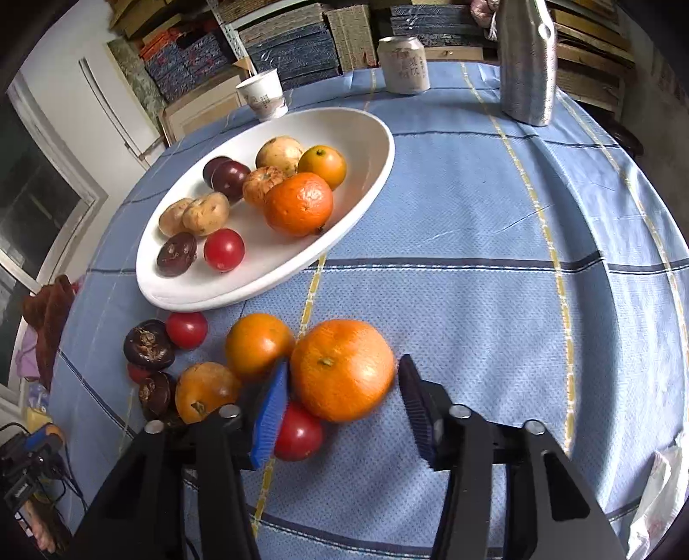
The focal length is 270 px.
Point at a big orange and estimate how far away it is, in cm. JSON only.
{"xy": [343, 362], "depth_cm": 10.0}
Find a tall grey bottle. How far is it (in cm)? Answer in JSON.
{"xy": [520, 98], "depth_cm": 19.0}
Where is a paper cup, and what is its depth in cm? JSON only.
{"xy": [262, 92], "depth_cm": 30.9}
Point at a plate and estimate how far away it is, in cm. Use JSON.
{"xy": [274, 257], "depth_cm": 17.8}
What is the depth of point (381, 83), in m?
0.336
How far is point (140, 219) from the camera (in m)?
0.330
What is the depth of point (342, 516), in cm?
9.8
